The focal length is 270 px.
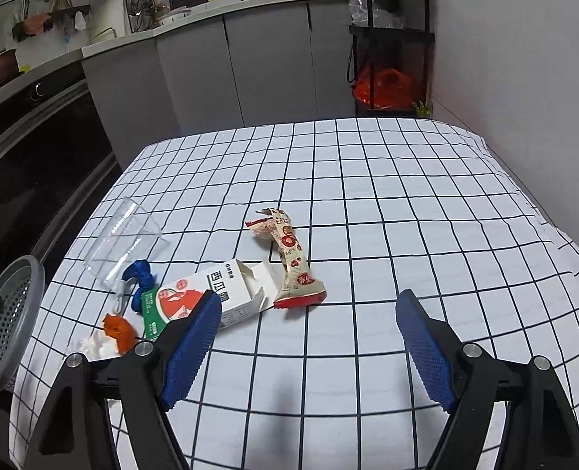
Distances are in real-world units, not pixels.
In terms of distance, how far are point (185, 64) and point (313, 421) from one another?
133.6 centimetres

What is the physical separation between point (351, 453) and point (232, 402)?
0.306 feet

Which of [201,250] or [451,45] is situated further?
[451,45]

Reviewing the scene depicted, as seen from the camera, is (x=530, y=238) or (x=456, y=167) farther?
(x=456, y=167)

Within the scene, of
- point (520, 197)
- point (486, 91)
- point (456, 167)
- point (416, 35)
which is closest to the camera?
point (520, 197)

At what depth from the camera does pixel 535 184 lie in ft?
0.988

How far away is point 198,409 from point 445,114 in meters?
0.844

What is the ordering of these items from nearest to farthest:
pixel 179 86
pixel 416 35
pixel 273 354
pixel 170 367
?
pixel 170 367, pixel 273 354, pixel 416 35, pixel 179 86

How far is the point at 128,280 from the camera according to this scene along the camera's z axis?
0.267 metres

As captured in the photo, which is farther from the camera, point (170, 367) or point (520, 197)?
point (520, 197)

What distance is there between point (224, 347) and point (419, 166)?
337 mm

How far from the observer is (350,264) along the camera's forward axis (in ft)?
0.801

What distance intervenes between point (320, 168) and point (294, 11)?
0.921 metres

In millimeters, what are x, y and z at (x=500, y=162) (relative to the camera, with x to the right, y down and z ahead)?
(424, -147, 401)

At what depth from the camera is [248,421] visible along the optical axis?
0.156 meters

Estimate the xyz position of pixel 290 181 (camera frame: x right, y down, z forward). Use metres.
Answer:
(0.001, -0.072, 0.354)

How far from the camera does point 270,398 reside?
0.552 feet

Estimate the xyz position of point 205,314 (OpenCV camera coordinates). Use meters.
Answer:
(-0.034, 0.032, 0.100)

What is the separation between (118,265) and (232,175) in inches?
8.24

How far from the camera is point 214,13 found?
80.1 centimetres

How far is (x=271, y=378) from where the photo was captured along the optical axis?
0.180 m

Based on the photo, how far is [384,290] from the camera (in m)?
0.218

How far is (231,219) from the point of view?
1.033ft
